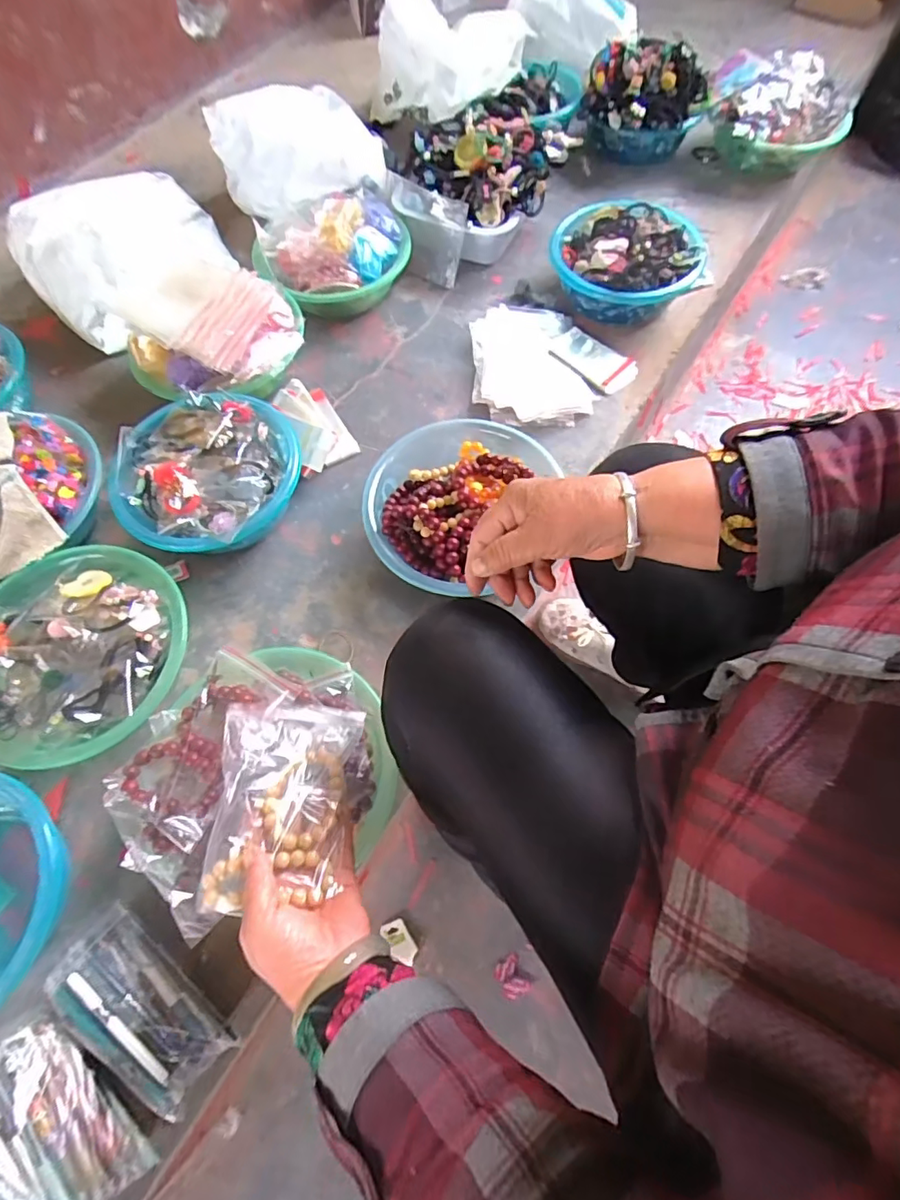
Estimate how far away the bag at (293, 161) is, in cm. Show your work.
Edges: (227, 191), (381, 141)
Actual size: about 28.4 cm
Apparent size = sqrt((381 - 227)^2 + (191 - 141)^2) = 162 px
Focal length: about 540 px
Depth = focal length * actual size / apparent size = 540 * 28.4 / 162 = 94.7 cm
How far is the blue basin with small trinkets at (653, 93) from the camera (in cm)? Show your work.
Edges: (645, 37), (645, 164)
Actual size: about 22.7 cm
Apparent size = 164 - 37 = 127 px
Depth = focal length * actual size / apparent size = 540 * 22.7 / 127 = 96.5 cm
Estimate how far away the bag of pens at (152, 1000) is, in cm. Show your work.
Edges: (67, 948), (196, 1082)
Actual size: about 16.2 cm
Apparent size = sqrt((196 - 67)^2 + (1082 - 948)^2) = 186 px
Depth = focal length * actual size / apparent size = 540 * 16.2 / 186 = 47.0 cm
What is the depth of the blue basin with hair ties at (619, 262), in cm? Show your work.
Edges: (549, 259), (708, 259)
Actual size: about 24.6 cm
Apparent size = 708 - 549 = 159 px
Depth = focal length * actual size / apparent size = 540 * 24.6 / 159 = 83.5 cm
